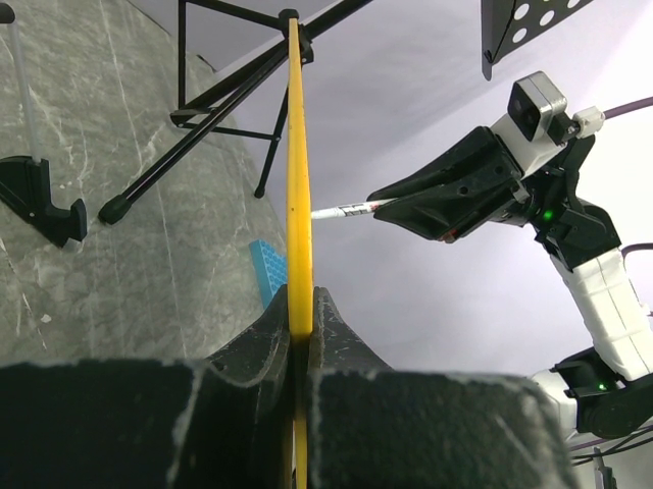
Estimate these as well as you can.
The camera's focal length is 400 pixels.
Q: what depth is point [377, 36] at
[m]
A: Point [377, 36] sits about 0.83 m away.
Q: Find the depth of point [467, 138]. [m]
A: Maybe 0.36 m.
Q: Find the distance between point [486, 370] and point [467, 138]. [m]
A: It's about 0.61 m.
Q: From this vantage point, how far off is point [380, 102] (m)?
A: Maybe 0.83 m.
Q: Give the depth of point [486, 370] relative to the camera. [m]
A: Looks like 0.82 m.
